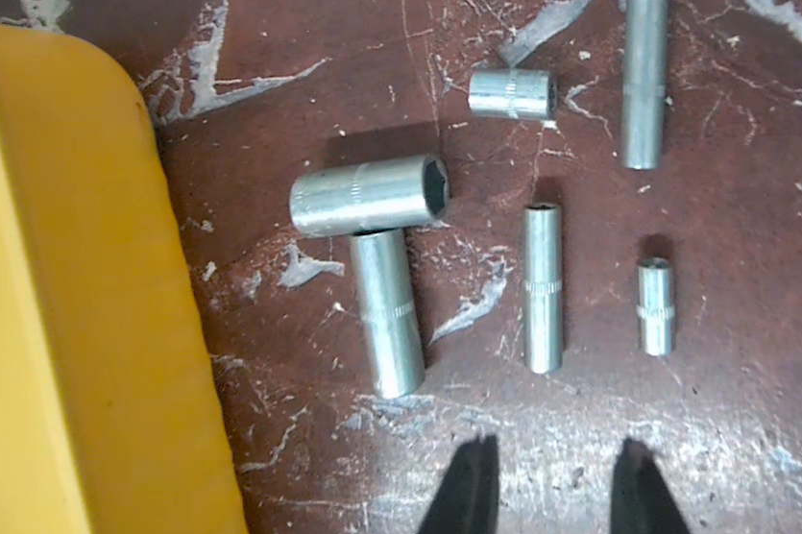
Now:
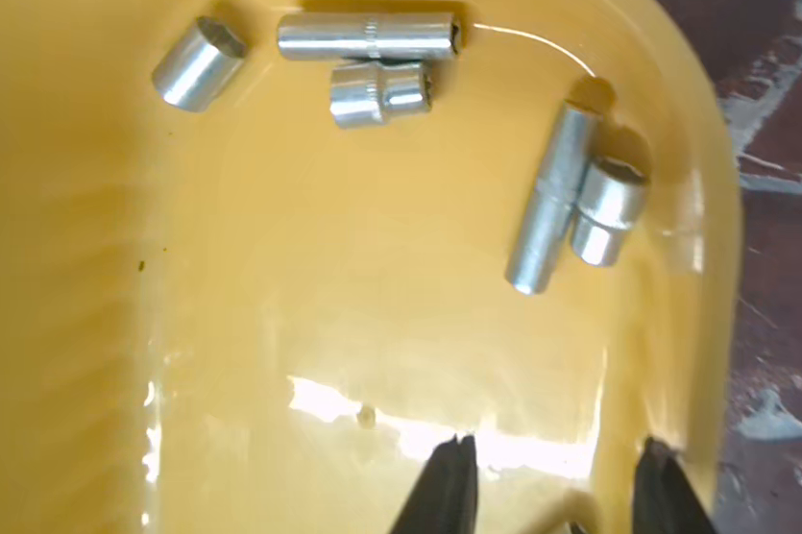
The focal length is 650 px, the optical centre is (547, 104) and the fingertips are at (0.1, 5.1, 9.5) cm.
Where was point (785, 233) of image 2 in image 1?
[259, 125]
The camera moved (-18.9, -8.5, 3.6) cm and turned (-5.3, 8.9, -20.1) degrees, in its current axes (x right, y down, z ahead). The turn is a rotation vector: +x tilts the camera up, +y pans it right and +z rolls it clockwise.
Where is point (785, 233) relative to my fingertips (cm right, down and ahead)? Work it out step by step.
Match in image 1: (259, 125)
Lens distortion: small
With the camera's turn undone = (259, 125) rotated by (5.3, -8.9, 20.1) degrees = (150, -64)
Disparity in x = 150 - 785 = -635 px
Pixels from centre = 150 - 547 = -397 px
Depth = (focal length * move right - pixels from centre * move ahead) / disparity = (650 * (-18.9) - (-397) * 3.6) / (-635) = (-12285 - (-1429.2)) / (-635) = -10855.8 / (-635) = 17.1 cm
Right of the camera ≈ 6.3 cm
Down from the camera ≈ 3.2 cm
From the fingertips = (right, down, depth) - fingertips = (6.3, 3.2, 17.1) - (0.1, 5.1, 9.5) = (6.2, -1.9, 7.6) cm
Between the fingers? no
